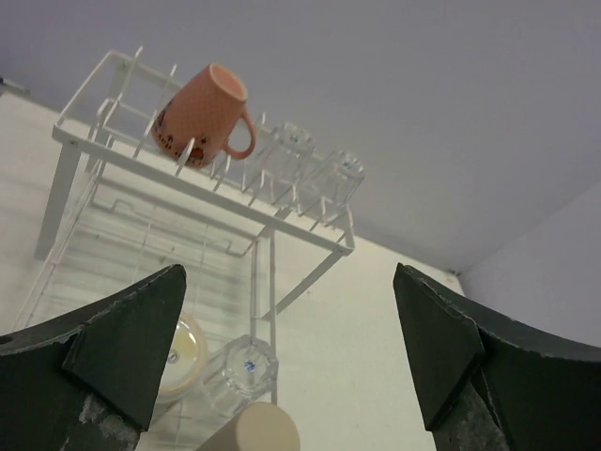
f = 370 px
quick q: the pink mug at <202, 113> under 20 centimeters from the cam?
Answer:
No.
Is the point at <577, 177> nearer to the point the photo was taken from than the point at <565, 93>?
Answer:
No.
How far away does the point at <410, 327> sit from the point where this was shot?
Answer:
11.7 centimeters.
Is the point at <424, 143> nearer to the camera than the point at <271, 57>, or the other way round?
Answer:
The point at <271, 57>.
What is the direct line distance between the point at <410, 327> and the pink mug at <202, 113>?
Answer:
29.0 centimeters.
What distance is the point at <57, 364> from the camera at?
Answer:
6.3 centimeters.
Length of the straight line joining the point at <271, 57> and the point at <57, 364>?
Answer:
63.4 centimeters.
